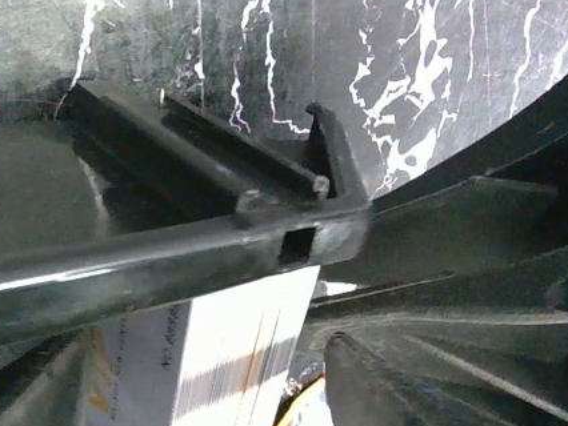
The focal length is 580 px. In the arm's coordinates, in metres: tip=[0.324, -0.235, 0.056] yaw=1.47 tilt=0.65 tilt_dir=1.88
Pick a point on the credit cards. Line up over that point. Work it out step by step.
Credit cards: at (192, 410)
Spot straight below the gripper: (205, 338)
Error right in the image ≈ -0.015 m
Error up in the image ≈ -0.003 m
Image right, in the arm's axes = (cos(yaw), sin(yaw)) = (cos(1.47), sin(1.47)) = (0.101, 0.995)
Image up, in the arm's axes = (-sin(yaw), cos(yaw)) = (-0.995, 0.101)
Move = error right × image right + error up × image up = -0.015 × (0.101, 0.995) + (-0.003) × (-0.995, 0.101) = (0.001, -0.015) m
New position = tip + move = (0.324, -0.235) + (0.001, -0.015) = (0.325, -0.250) m
Length of the move = √(0.001² + (-0.015)²) = 0.015 m
Lined up to begin with (within 0.02 m)? 0.015 < 0.02, so yes
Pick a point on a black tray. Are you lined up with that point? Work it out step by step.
Black tray: at (62, 265)
Spot straight below the gripper: (205, 338)
Error right in the image ≈ -0.041 m
Error up in the image ≈ 0.054 m
Image right, in the arm's axes = (cos(yaw), sin(yaw)) = (cos(1.47), sin(1.47)) = (0.101, 0.995)
Image up, in the arm's axes = (-sin(yaw), cos(yaw)) = (-0.995, 0.101)
Move = error right × image right + error up × image up = -0.041 × (0.101, 0.995) + 0.054 × (-0.995, 0.101) = (-0.058, -0.035) m
New position = tip + move = (0.324, -0.235) + (-0.058, -0.035) = (0.266, -0.270) m
Length of the move = √((-0.058)² + (-0.035)²) = 0.068 m
Lined up (within 0.02 m)? 0.068 ≥ 0.02, so no
